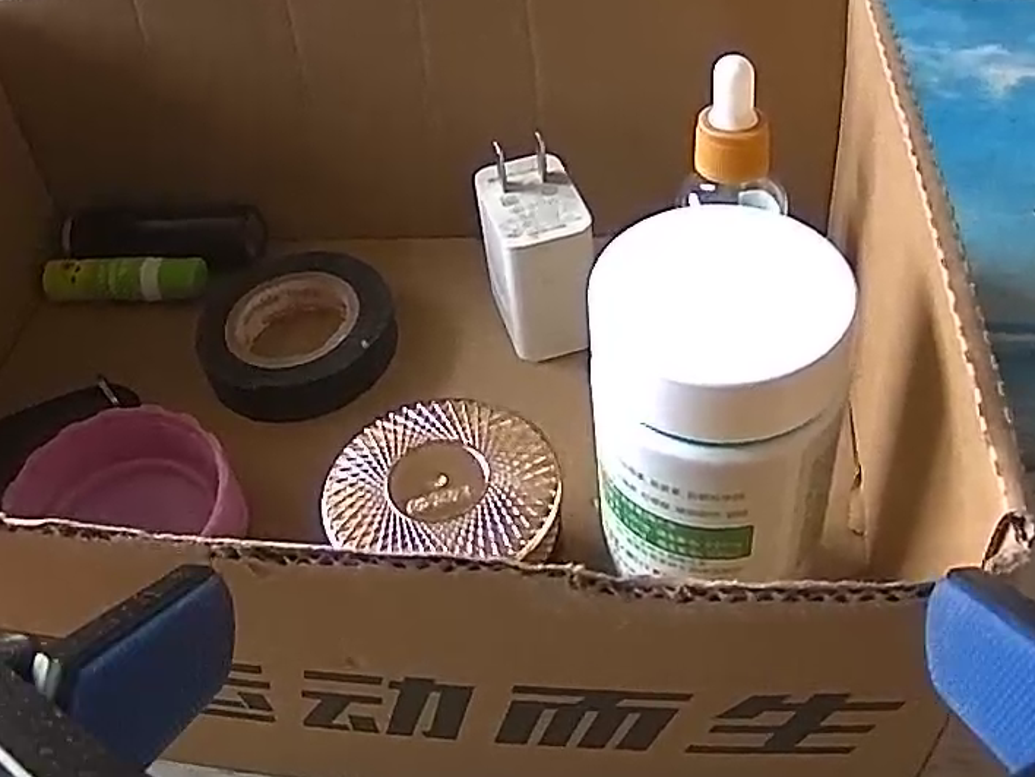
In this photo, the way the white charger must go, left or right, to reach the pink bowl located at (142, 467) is left.
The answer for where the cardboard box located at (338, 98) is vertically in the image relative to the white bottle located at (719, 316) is up.
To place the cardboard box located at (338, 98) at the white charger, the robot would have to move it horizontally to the right in the image.
